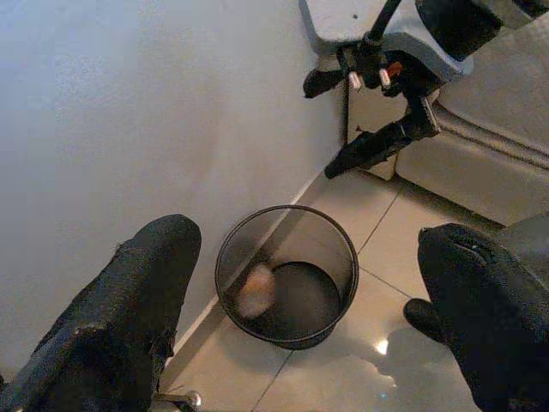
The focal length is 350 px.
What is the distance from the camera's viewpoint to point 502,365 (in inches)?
2.62

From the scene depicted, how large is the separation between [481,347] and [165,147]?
17.40 inches

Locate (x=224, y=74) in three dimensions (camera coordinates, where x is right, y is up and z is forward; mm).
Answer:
(-72, 186, 484)

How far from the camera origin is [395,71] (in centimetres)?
18.9

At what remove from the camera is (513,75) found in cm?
56.6

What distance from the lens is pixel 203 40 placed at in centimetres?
42.9

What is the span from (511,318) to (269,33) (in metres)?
0.537

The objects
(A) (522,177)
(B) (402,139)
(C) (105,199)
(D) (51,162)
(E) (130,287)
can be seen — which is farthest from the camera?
(A) (522,177)

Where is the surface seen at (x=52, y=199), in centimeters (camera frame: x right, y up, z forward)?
(-23.1, 1.0, 36.1)

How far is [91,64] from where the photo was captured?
331mm

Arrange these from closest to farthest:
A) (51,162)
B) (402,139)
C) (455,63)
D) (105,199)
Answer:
(455,63) < (402,139) < (51,162) < (105,199)

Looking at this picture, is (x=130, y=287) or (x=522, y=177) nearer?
(x=130, y=287)

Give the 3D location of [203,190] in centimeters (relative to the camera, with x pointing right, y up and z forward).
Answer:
(-11.7, 3.0, 56.7)

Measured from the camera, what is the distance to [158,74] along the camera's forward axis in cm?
39.8

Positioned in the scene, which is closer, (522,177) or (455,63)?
(455,63)

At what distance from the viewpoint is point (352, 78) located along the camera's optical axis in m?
0.172

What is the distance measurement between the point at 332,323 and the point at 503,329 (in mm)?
634

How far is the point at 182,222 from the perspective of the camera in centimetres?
9.5

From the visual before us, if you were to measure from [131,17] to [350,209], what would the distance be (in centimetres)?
71.4

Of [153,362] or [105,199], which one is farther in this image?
[105,199]

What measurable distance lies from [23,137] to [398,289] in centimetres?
76.8

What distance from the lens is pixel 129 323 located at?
0.211ft

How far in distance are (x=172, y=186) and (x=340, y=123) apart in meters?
0.531
